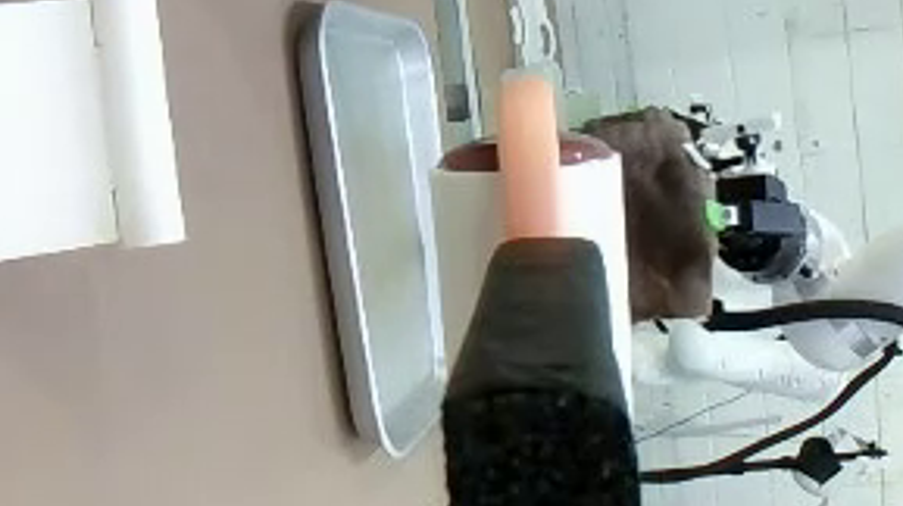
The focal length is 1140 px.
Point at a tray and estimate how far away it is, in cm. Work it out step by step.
Location: (367, 64)
Edges: (359, 7), (408, 448)
Span in pixels = sqrt((408 - 359)^2 + (448 - 7)^2) = 444 px
Physical span ≈ 36.3 cm
Depth = focal length * physical span / span in pixels = 1140 * 36.3 / 444 = 93.2 cm
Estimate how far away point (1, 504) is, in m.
0.447
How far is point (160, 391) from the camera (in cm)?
58.8
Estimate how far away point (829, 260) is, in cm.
108.3
